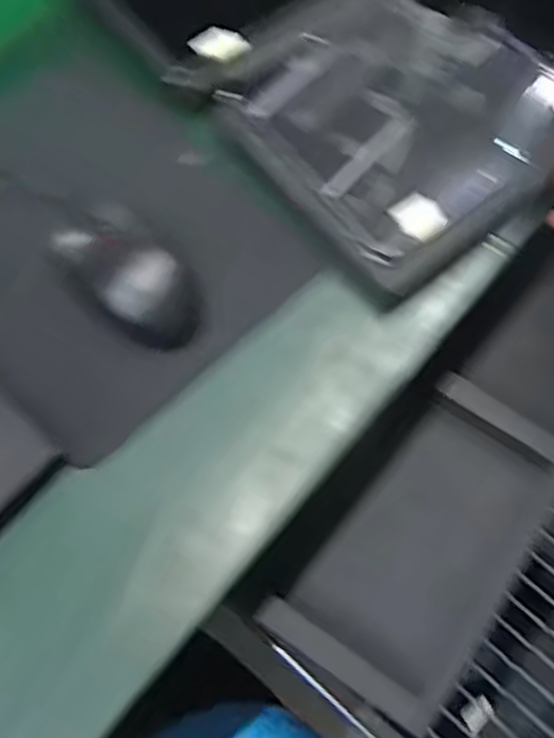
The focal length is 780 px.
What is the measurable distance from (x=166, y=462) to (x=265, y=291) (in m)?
0.129

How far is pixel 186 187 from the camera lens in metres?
0.557

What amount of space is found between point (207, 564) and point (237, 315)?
15.7 cm

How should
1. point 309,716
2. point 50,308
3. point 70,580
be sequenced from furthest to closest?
point 309,716, point 50,308, point 70,580

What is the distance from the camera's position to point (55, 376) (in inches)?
19.40

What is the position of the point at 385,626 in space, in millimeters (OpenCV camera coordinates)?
(73, 173, 523)

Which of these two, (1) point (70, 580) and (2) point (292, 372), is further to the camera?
(2) point (292, 372)

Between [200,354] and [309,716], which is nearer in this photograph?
[200,354]

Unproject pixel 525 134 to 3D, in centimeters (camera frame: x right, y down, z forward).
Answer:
(16.8, -15.9, 50.5)

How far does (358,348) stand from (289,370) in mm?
48

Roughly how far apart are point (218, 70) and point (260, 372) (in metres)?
0.214

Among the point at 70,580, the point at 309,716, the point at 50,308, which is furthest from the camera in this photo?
the point at 309,716

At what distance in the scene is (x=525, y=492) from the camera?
21.03 inches

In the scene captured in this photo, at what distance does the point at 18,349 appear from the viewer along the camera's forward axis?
0.494 meters

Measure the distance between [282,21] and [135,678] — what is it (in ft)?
1.439

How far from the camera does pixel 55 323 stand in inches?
19.71

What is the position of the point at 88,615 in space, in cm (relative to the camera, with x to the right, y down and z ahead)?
(-10.3, 13.7, 45.3)

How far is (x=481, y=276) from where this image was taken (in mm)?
519

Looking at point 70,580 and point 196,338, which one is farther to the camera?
point 196,338

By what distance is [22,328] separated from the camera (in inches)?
19.60

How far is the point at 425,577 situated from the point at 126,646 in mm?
202

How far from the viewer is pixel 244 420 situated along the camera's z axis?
0.494 meters

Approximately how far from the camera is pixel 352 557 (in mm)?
549
